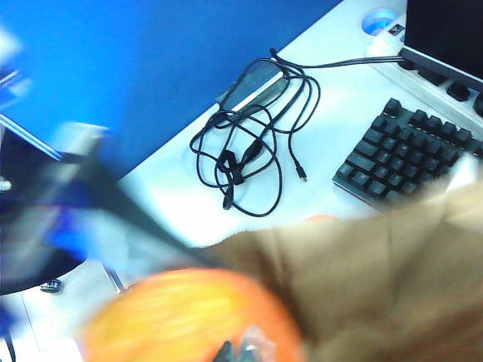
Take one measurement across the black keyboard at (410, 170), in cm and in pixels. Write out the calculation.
Physical span ≈ 12.3 cm
Endpoints: (397, 202), (434, 116)
Apparent span = √((434 − 397)² + (202 − 116)²) = 94 px
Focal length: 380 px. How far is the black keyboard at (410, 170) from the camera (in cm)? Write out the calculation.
Depth = focal length × physical span / apparent span = 380 × 12.3 / 94 = 49.7 cm
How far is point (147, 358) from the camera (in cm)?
9.4
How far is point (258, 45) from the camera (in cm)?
60.6
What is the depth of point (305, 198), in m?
0.53
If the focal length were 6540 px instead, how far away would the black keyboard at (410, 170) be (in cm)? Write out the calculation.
Depth = focal length × physical span / apparent span = 6540 × 12.3 / 94 = 855.8 cm
